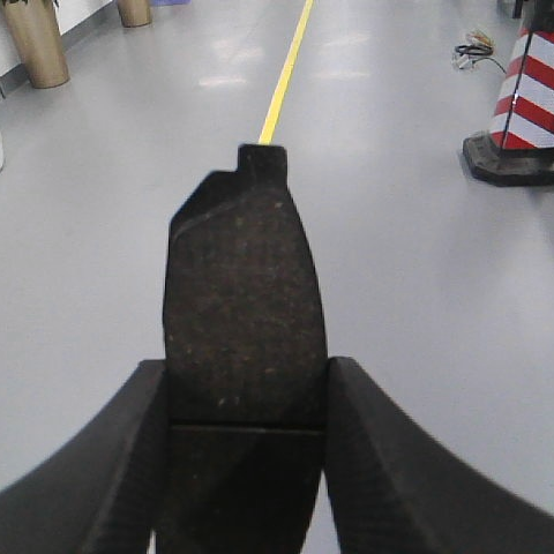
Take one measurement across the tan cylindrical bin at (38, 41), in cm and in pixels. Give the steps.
Physical size ≈ 26.0 cm
Edges: (16, 47), (60, 37)
Apparent size = sqrt((60 - 16)^2 + (47 - 37)^2) = 45 px
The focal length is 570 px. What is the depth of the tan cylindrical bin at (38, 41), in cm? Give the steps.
Distance from the camera = focal length * physical size / apparent size = 570 * 26.0 / 45 = 329.3 cm
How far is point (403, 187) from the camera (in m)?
2.117
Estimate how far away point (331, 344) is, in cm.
150.7
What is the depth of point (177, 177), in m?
2.375
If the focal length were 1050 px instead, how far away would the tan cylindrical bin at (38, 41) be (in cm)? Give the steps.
Distance from the camera = focal length * physical size / apparent size = 1050 * 26.0 / 45 = 606.7 cm
